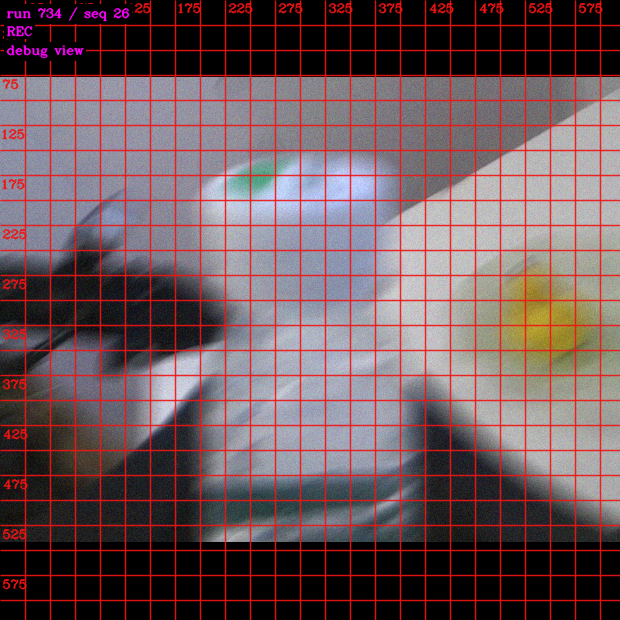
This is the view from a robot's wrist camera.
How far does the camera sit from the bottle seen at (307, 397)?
10.2 cm

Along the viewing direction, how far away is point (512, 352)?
51.4 cm

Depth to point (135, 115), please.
105.3 cm

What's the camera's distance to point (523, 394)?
47.7 cm

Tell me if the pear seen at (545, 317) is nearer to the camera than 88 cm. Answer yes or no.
yes

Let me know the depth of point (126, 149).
108.2 cm

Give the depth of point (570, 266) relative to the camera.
53.9 cm

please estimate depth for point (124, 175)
110.6 cm

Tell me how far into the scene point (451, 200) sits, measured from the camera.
84.3 cm

